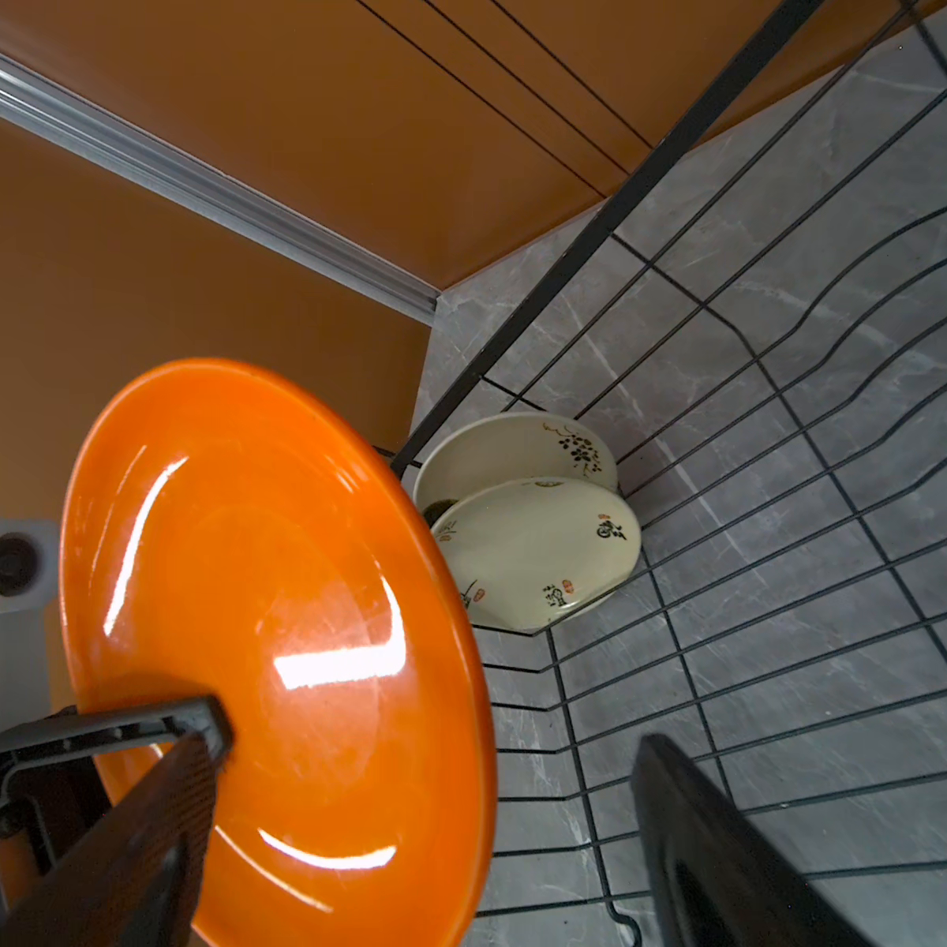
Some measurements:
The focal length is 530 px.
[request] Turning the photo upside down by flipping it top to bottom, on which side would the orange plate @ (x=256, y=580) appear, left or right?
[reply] left
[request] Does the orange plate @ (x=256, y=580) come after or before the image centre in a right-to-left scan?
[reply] after
